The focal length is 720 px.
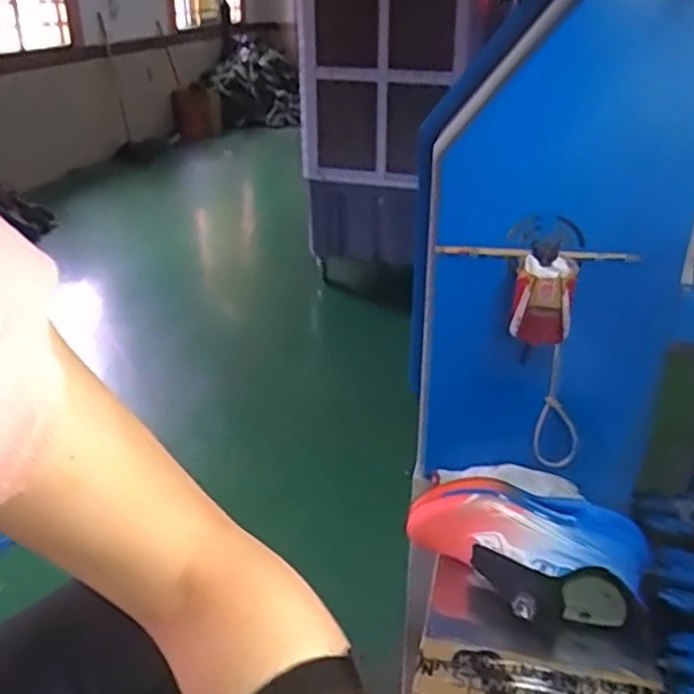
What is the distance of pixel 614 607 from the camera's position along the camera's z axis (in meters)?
0.733

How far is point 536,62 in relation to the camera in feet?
3.647

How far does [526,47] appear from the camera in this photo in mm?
1150

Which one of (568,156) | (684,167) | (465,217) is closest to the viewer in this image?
(684,167)

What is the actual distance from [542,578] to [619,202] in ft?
2.244

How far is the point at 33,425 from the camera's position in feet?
0.826

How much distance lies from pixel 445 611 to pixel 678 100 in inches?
27.25

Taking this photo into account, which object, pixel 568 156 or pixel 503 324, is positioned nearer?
pixel 503 324

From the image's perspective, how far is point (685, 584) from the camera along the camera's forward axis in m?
0.853

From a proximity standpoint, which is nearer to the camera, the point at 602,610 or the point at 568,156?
the point at 602,610

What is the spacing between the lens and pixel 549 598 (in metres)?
0.747

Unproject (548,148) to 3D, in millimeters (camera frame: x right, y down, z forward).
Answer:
(338, -332, 1207)

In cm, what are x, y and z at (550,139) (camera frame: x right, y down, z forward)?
(33.7, -34.2, 118.9)

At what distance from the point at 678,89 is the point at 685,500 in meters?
0.536

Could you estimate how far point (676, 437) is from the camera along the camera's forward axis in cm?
90.2

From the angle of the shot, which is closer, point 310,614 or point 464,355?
point 310,614

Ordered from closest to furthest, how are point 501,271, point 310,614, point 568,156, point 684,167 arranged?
point 310,614 < point 501,271 < point 684,167 < point 568,156

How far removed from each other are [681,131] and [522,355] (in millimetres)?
375

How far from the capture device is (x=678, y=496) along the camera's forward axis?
0.979 metres

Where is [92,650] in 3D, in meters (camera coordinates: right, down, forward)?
(-0.297, 0.355, 0.845)

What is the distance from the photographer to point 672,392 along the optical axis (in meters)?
0.886

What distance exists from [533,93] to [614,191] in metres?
0.204

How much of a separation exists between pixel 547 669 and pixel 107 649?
0.499 meters
